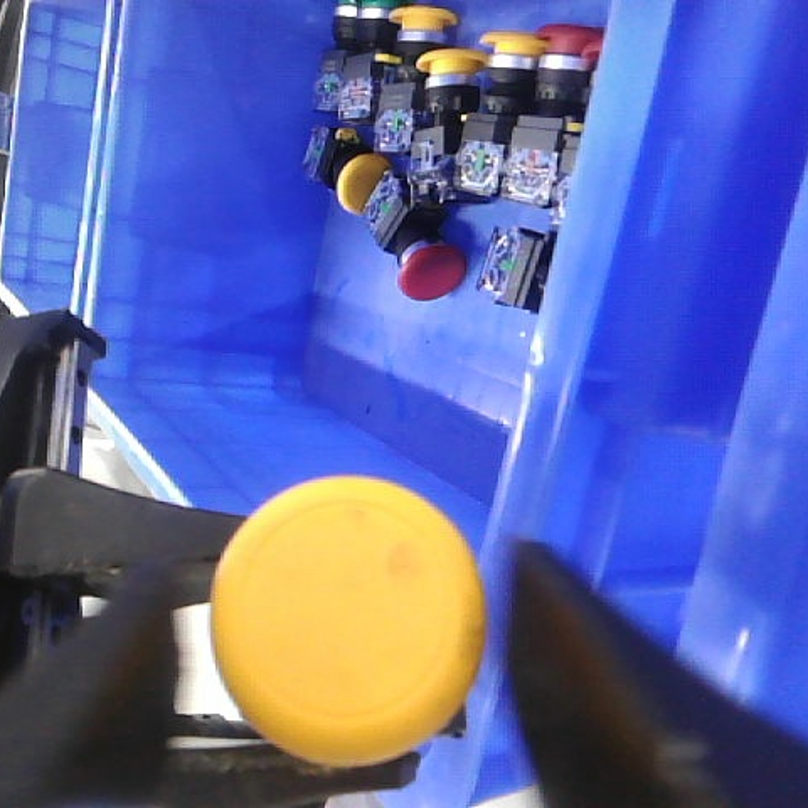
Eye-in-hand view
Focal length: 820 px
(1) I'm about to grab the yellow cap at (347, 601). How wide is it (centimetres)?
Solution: 3.3
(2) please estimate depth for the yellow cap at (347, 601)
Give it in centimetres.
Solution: 10.0
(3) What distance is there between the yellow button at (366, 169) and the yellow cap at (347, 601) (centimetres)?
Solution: 41.0
